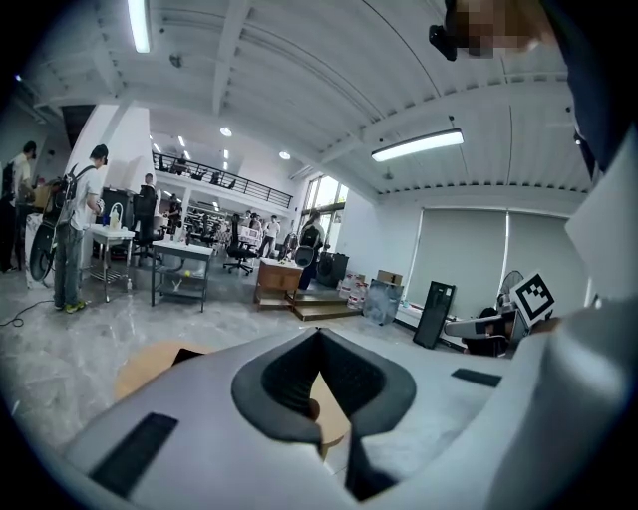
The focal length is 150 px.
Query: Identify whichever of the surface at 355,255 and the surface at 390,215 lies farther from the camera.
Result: The surface at 355,255.
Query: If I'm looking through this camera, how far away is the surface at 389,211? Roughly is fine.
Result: 12 feet.
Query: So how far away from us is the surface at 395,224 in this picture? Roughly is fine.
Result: 11 feet.
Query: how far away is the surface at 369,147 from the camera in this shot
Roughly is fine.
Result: 7 feet.
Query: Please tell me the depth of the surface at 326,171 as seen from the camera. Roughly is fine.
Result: 9 feet.
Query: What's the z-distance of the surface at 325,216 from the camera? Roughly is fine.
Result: 20 feet.
